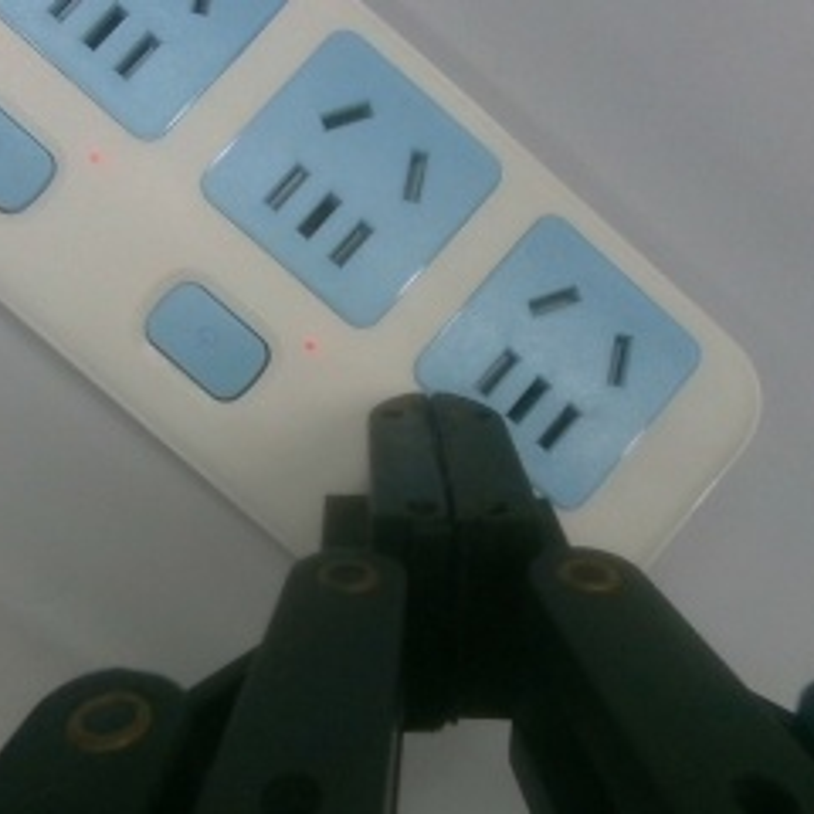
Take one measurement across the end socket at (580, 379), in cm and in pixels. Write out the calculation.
True size ≈ 3.3 cm
Edge pixels: (478, 289), (641, 432)
Size in the image = √((641 - 478)² + (432 - 289)²) = 217 px
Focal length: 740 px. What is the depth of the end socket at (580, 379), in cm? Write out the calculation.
Distance = focal length × true size / size in the image = 740 × 3.3 / 217 = 11.3 cm
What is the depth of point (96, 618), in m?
0.136
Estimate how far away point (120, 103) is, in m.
0.108
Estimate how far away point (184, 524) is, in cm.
13.7
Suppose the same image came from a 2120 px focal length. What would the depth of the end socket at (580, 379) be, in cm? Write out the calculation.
Distance = focal length × true size / size in the image = 2120 × 3.3 / 217 = 32.2 cm
